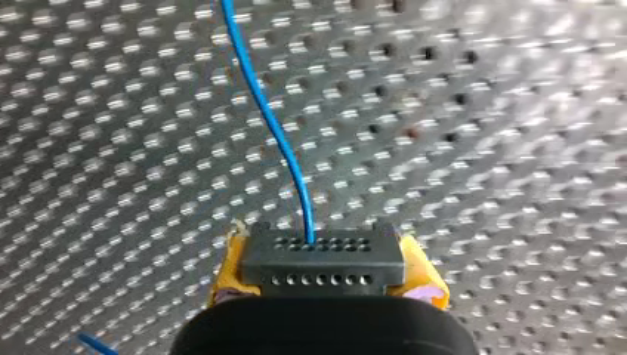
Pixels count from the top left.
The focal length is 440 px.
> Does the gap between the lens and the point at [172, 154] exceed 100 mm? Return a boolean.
true
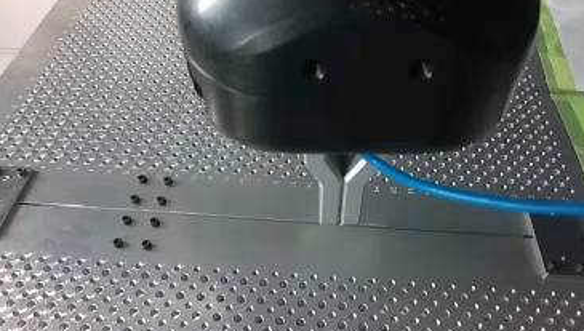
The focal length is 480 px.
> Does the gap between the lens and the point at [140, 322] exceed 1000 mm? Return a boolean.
false
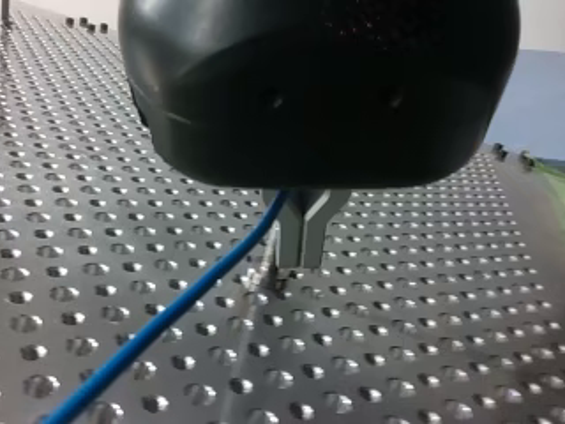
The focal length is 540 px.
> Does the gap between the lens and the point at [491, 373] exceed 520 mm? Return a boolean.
false
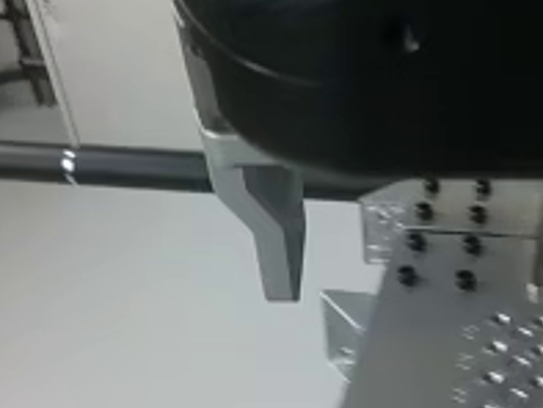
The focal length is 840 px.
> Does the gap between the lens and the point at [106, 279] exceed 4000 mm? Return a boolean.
false
